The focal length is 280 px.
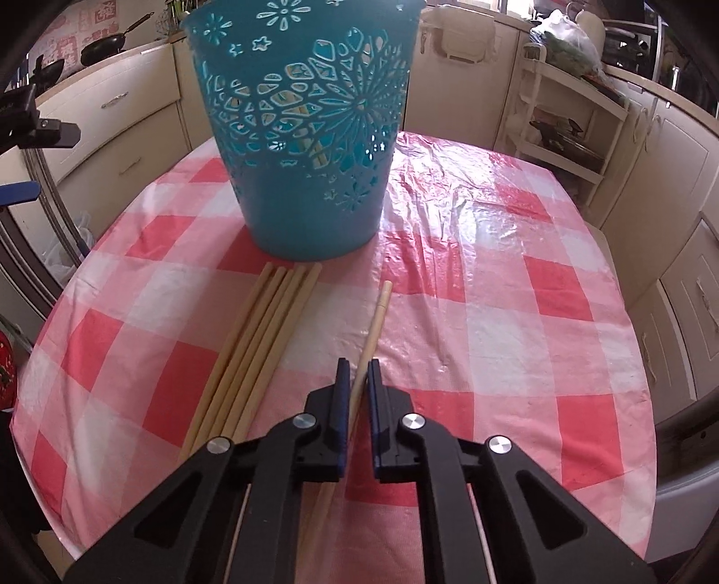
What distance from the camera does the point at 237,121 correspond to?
9.4 centimetres

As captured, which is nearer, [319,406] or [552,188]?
[319,406]

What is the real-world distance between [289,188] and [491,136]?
107.4 cm

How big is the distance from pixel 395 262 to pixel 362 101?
0.102m

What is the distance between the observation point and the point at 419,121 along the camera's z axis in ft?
2.893

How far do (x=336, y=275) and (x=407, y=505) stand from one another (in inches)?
5.16

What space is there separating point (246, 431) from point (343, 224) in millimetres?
122

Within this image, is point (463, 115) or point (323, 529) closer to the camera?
point (323, 529)

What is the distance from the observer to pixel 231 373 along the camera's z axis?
12.4cm

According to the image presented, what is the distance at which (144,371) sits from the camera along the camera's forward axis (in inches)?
4.71

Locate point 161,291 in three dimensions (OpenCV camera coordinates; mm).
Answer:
(-136, -6, 155)

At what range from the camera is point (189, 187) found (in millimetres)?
234

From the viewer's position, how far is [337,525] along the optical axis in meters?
0.086

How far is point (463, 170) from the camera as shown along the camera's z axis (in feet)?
0.859

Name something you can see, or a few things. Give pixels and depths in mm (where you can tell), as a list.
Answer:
- white rack (566, 117)
- teal perforated plastic holder (310, 135): 103 mm
- single chopstick (375, 324): 148 mm
- red-and-white checked tablecloth (517, 315): 153 mm

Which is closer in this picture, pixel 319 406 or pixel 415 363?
pixel 319 406

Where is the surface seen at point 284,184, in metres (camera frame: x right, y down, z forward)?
(-0.037, -0.057, 0.124)

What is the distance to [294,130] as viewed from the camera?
9.9cm
